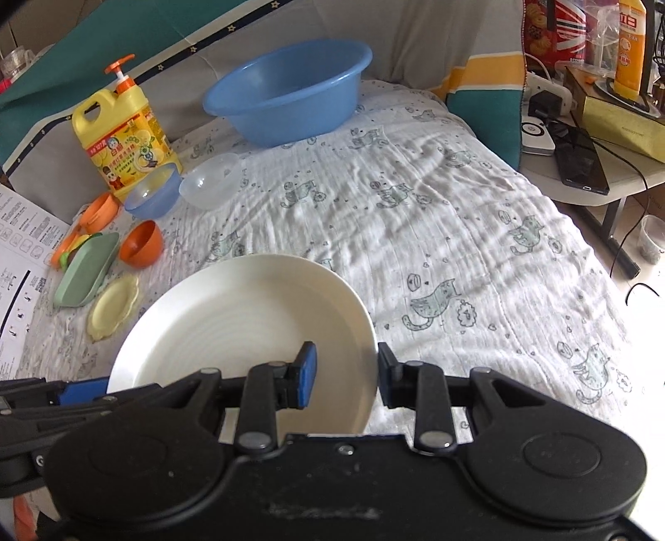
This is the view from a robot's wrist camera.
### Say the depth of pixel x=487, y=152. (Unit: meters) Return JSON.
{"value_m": 0.330}

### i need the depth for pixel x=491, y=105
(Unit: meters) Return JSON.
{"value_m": 0.376}

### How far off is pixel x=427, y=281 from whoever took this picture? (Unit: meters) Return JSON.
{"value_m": 0.231}

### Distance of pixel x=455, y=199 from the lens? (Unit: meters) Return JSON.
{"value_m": 0.277}

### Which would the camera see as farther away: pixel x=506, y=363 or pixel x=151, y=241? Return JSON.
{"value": "pixel x=151, y=241"}

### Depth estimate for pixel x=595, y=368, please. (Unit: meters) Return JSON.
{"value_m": 0.152}

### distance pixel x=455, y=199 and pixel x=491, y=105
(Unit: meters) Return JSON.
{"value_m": 0.238}

